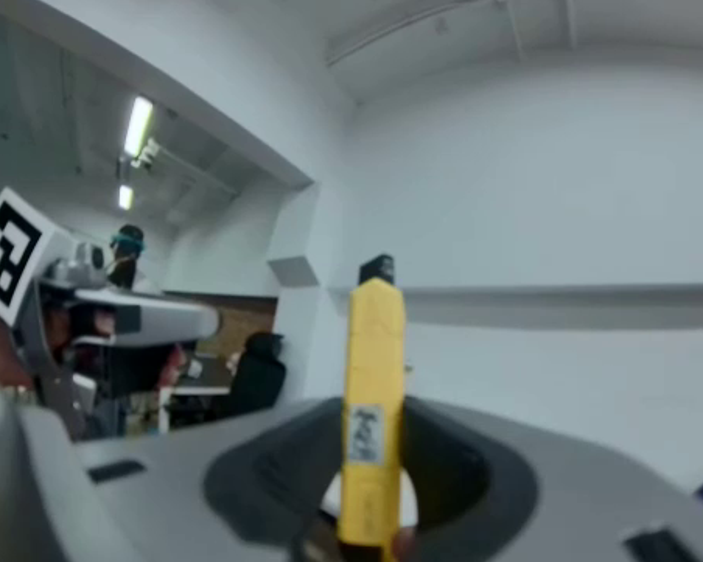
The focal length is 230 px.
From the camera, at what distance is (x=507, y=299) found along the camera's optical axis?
0.868 meters

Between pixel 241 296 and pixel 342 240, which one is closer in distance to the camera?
pixel 342 240

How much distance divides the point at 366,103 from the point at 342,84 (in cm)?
25.4

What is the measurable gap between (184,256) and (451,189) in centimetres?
477.0

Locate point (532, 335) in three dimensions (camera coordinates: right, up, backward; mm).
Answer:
(721, -217, -768)

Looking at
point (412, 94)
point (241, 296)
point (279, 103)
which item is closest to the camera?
point (279, 103)

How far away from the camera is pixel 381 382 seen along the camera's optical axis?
4.22 inches

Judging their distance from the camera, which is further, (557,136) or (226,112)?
(226,112)

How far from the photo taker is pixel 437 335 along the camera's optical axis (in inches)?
40.09

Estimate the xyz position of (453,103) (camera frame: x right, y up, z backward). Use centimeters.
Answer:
(60.2, 109.3, -115.6)

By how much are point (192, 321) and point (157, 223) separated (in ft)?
22.542

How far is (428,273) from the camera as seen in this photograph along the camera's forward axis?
0.962 m

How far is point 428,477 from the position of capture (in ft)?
0.260

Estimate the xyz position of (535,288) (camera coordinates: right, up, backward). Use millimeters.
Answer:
(683, -27, -723)

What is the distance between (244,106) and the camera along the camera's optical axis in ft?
3.434

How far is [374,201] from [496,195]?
0.658 meters

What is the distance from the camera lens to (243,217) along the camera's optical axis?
258.0cm

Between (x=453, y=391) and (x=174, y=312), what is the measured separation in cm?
104.8

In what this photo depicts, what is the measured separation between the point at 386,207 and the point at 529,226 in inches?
27.95

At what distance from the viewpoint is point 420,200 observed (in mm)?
1100

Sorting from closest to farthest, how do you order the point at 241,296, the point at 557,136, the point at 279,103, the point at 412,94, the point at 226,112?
the point at 557,136 < the point at 226,112 < the point at 279,103 < the point at 412,94 < the point at 241,296

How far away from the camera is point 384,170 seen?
1.319 metres

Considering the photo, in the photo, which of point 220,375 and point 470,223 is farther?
point 220,375
